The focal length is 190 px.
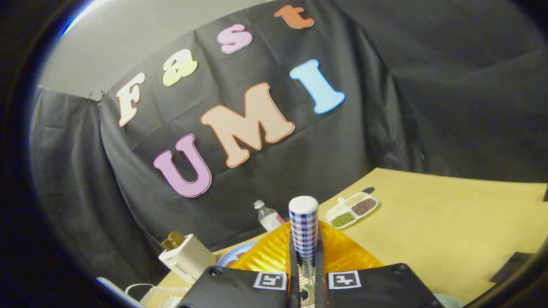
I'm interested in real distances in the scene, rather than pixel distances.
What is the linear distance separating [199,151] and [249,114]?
1.046 feet

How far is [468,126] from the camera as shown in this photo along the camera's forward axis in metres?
0.458

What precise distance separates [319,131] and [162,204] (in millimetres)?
947

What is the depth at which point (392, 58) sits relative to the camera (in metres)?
0.699

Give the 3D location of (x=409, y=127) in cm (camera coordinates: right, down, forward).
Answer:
(68.2, -15.2, 76.6)

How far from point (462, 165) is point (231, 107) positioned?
46.97 inches

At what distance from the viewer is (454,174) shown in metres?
0.620

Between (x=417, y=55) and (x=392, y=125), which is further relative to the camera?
(x=392, y=125)

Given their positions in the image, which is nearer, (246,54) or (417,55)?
(417,55)

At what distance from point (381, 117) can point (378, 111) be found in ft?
0.133

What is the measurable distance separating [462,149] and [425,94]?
0.365m

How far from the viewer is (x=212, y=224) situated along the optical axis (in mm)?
879

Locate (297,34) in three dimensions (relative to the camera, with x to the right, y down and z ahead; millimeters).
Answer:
(94, -777, 851)

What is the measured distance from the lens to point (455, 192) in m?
0.273

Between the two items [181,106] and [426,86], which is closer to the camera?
[426,86]

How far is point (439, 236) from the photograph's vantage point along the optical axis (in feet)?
0.698

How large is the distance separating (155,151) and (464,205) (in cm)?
122.3

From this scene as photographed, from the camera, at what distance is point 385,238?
318 mm

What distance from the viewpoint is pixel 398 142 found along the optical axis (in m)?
0.771

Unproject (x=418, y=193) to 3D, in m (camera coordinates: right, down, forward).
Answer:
(0.382, 0.129, 0.385)

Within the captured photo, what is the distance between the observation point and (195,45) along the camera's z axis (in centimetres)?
85.4
